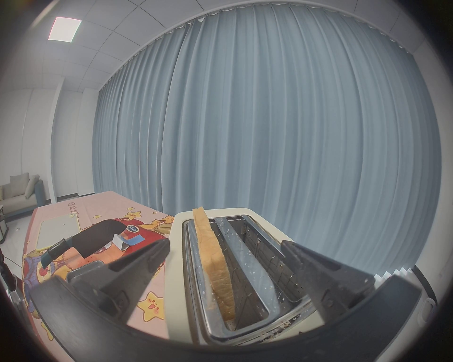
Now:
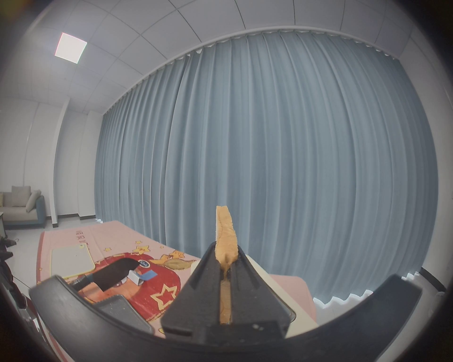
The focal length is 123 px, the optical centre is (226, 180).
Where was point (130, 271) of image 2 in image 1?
[115, 236]
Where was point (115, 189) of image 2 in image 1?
[113, 165]
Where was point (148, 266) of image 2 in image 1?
[136, 231]
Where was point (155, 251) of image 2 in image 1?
[147, 216]
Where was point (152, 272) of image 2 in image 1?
[139, 237]
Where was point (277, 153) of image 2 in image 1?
[281, 121]
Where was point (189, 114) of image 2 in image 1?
[188, 81]
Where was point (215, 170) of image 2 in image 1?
[214, 138]
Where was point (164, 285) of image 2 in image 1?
hidden
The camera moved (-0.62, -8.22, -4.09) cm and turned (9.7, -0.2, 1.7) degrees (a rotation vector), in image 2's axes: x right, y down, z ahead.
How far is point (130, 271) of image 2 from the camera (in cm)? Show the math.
Match in image 1: (115, 236)
Lens distortion: too large to triangulate
Estimated depth ≈ 26.8 cm
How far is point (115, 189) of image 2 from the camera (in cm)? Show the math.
Match in image 1: (113, 165)
Lens distortion: too large to triangulate
Estimated depth ≈ 164.5 cm
